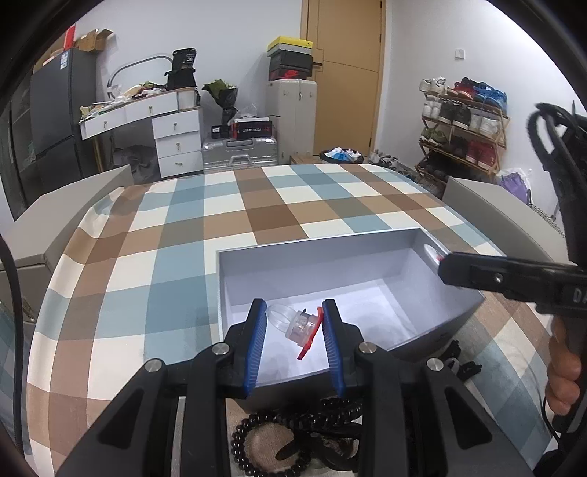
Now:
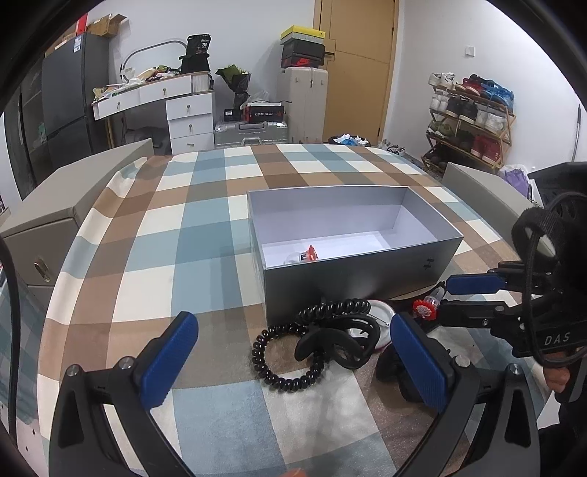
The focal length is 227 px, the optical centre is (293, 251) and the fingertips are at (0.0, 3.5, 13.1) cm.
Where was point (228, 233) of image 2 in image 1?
[203, 293]
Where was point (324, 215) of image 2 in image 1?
[315, 269]
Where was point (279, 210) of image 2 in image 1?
[258, 270]
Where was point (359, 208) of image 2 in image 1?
[359, 257]
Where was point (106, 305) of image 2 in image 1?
[80, 377]
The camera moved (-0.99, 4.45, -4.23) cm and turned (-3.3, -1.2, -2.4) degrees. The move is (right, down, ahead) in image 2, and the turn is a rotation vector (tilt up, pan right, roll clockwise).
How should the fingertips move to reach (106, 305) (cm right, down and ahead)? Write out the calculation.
Same point in image 1: (80, 377)
Lens distortion: too large to triangulate
Depth by eye ≈ 15.6 cm
Right of the camera ≈ -17.9 cm
Down from the camera ≈ 5.2 cm
Offset = (right, down, depth) - fingertips = (-17.9, 5.2, 15.6) - (0.0, 3.5, 13.1) = (-17.9, 1.7, 2.5) cm
If I closed now, would that point be between the fingertips? no
